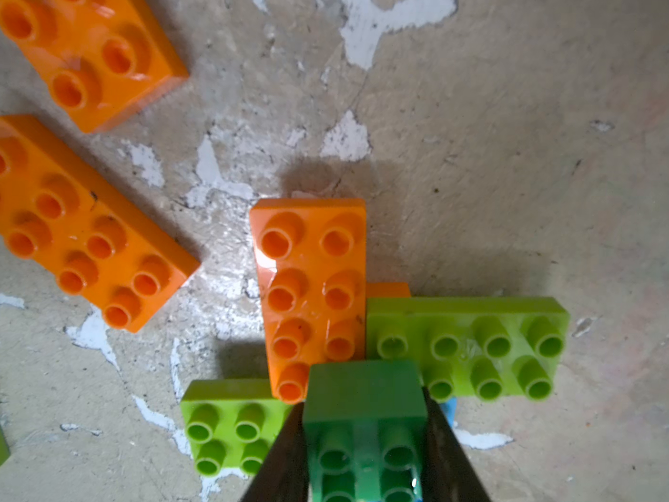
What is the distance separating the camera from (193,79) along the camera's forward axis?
0.095m

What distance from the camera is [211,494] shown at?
0.549ft

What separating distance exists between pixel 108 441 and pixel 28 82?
137 mm

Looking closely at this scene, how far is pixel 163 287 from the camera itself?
4.26 inches

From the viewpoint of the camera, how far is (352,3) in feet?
0.276

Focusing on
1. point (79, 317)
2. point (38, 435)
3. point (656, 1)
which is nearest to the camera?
point (656, 1)

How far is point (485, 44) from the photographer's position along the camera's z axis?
3.35 inches

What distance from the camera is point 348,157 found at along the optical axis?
0.100m

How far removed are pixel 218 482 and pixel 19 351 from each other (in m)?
0.099

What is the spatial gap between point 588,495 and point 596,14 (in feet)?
0.651

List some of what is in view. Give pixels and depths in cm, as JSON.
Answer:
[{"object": "lime green blade", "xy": [469, 343], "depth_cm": 10.1}, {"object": "long orange studded blade", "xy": [310, 288], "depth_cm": 9.7}]

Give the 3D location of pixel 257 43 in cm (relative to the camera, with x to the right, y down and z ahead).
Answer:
(-2.1, -5.4, 9.0)

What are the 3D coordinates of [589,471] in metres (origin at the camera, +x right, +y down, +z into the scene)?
(0.123, 0.099, 0.149)

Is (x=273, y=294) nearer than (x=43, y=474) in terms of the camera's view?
Yes

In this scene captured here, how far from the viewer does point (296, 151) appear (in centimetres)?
10.1

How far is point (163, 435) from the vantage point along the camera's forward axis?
153 mm

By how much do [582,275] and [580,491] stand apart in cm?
11.6
